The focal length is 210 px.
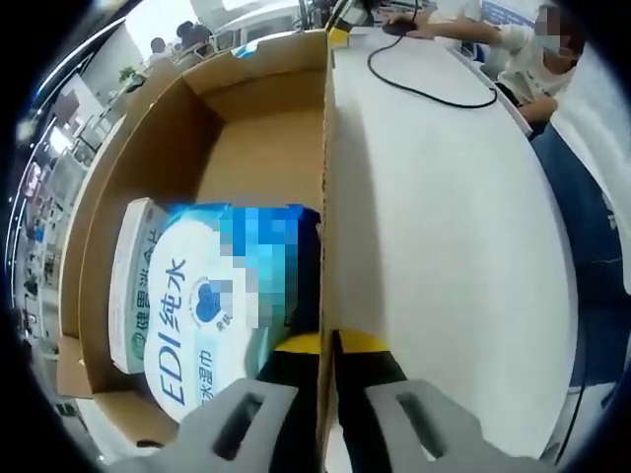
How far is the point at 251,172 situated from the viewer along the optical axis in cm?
16.8

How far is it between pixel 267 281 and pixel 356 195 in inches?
3.88

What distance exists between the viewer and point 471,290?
0.394ft

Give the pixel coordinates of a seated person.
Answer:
(532, 59)

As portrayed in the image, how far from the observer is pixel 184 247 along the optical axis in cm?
8.3

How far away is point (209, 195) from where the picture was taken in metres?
0.17

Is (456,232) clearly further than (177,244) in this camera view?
Yes

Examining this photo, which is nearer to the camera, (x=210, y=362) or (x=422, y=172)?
(x=210, y=362)

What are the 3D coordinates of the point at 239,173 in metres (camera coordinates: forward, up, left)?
(0.169, 0.060, 0.080)

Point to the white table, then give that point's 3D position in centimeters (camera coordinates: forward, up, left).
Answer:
(444, 246), at (13.3, -0.4, -8.3)

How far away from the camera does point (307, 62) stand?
0.434ft

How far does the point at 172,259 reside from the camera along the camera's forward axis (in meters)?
0.08

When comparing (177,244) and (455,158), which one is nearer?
(177,244)

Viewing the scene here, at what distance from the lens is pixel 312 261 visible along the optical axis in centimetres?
10.2

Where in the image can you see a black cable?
[423,94]

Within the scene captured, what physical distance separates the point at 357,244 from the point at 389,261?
0.03 metres

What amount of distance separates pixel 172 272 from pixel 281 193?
101 mm

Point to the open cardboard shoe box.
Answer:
(261, 158)

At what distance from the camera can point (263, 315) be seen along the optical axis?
7.5cm

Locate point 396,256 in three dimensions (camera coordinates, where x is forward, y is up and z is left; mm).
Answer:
(135, -11, -47)

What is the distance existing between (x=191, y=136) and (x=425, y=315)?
0.26 metres
